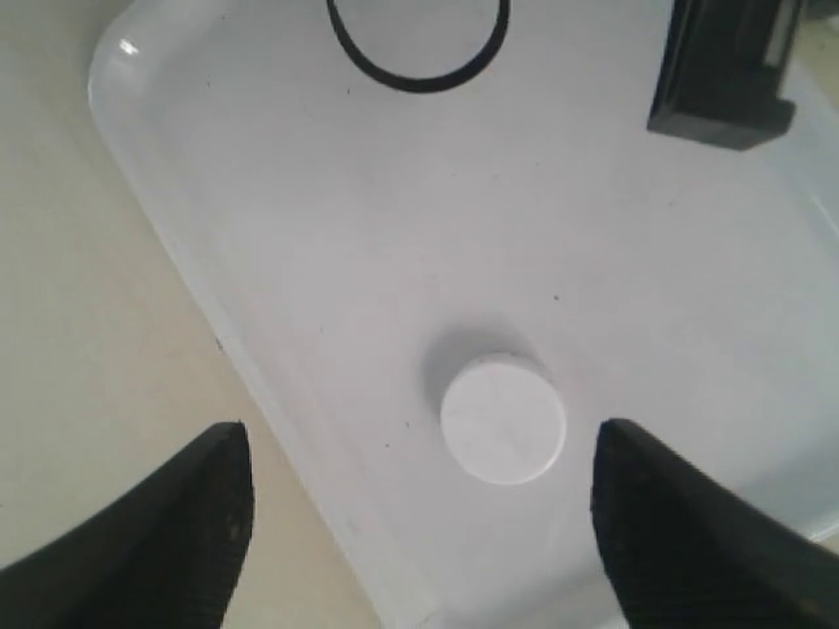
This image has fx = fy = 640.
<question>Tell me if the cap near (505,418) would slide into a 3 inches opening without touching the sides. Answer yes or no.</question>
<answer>Yes.</answer>
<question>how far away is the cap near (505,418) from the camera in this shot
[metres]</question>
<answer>0.22 metres, roughly.</answer>
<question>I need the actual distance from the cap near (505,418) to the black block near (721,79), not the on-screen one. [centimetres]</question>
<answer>Around 13 centimetres.</answer>
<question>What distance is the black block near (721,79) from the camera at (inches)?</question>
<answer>About 4 inches from the camera.</answer>
